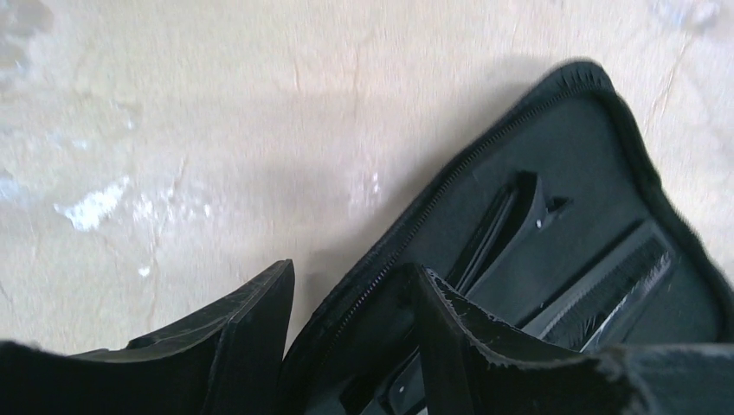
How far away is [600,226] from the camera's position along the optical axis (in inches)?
7.64

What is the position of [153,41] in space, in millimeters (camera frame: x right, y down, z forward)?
(-96, -74, 161)

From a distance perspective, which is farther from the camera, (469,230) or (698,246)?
(698,246)

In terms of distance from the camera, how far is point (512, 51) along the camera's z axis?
189 mm

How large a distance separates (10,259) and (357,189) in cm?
14.8

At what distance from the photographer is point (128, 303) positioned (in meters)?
0.161

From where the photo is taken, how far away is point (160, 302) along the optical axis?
16.3 cm

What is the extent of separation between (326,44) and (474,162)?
0.088 m

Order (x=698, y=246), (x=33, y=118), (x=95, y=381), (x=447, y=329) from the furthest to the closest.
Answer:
1. (x=698, y=246)
2. (x=33, y=118)
3. (x=447, y=329)
4. (x=95, y=381)

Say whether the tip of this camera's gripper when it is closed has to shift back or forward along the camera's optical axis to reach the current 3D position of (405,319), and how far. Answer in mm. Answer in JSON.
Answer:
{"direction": "forward", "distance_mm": 23}

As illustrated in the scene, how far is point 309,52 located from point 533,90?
105mm

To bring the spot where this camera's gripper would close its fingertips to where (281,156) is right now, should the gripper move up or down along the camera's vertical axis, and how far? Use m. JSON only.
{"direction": "up", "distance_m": 0.049}

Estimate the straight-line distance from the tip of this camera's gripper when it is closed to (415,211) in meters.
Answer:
0.040

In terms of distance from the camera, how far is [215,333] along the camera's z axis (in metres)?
0.078

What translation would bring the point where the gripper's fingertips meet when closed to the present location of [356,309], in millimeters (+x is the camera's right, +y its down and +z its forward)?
(1, 17, 9)

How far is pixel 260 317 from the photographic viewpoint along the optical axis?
0.094m

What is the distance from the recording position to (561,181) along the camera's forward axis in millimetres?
187

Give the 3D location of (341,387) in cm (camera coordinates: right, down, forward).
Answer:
(-1.4, 8.0, 16.7)

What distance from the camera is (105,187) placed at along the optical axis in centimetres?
15.8

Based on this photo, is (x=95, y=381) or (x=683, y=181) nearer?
(x=95, y=381)

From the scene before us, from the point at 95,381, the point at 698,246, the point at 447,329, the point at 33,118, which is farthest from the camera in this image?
the point at 698,246

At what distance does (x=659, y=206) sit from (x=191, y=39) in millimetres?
249

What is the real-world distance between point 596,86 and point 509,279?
0.106m

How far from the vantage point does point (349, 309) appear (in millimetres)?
155

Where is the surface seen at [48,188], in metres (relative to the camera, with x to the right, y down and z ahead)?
(-0.137, -0.010, 0.155)

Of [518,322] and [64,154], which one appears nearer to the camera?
[64,154]

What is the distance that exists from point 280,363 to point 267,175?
86 millimetres
